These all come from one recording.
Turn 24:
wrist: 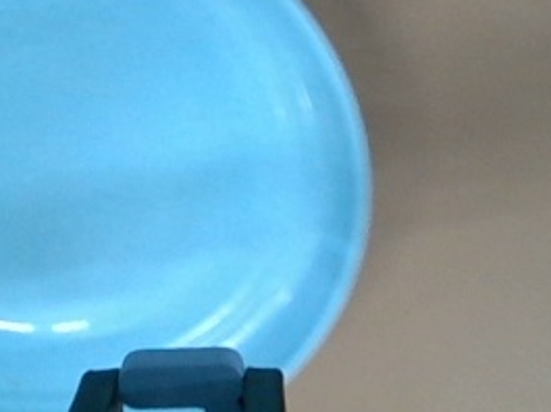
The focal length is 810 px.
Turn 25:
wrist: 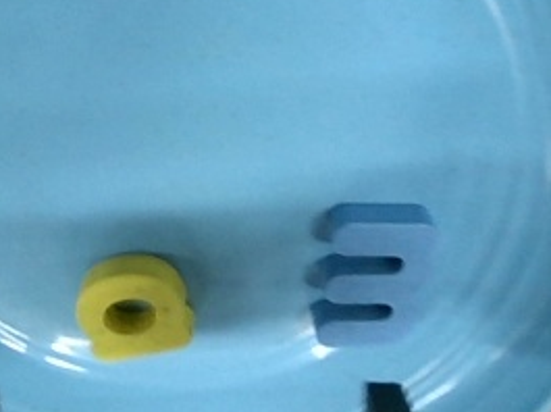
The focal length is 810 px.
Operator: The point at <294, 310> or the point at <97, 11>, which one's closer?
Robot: the point at <97, 11>
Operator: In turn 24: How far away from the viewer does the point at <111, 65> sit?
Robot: around 22 cm
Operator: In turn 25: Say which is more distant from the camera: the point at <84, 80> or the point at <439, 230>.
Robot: the point at <439, 230>
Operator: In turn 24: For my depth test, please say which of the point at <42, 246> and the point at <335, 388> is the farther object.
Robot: the point at <335, 388>
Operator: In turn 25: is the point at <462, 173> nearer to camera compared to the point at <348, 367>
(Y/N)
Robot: Y
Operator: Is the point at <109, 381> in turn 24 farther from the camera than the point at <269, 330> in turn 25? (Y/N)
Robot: N
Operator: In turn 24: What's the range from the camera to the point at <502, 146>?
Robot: around 25 cm
